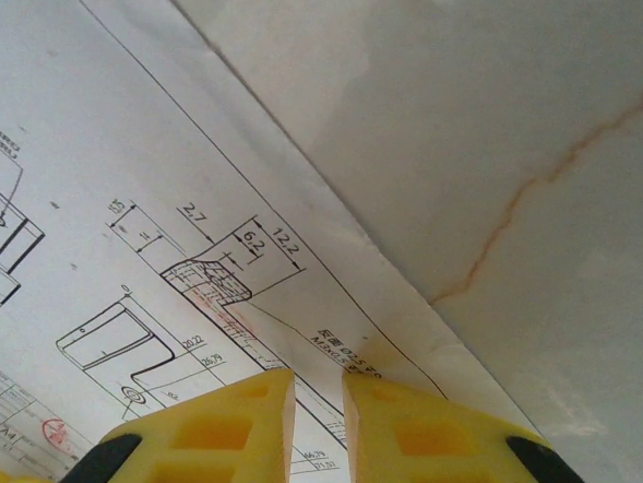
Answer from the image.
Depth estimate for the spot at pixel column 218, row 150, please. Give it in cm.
It's about 6.4 cm away.

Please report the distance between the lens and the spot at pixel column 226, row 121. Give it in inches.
Looks like 2.4 in.

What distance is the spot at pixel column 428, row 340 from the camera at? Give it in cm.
Around 7.4 cm.

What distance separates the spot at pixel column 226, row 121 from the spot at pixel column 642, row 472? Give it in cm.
About 9.2 cm.

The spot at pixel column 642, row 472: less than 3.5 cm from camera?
No

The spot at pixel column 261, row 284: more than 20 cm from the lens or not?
No

